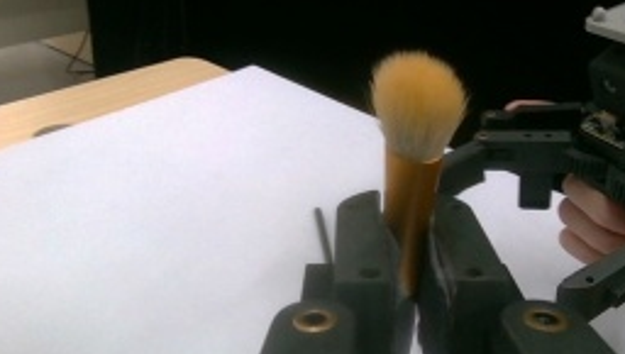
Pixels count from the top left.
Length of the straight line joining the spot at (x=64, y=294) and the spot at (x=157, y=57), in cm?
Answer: Somewhere around 129.5 cm.
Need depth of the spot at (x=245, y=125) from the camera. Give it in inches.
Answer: Approximately 21.0 in.
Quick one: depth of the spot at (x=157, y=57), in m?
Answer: Around 1.516 m.
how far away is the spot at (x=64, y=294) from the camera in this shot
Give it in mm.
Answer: 317 mm from the camera.
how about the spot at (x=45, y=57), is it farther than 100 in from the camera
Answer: No.
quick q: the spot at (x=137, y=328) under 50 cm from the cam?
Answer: Yes.
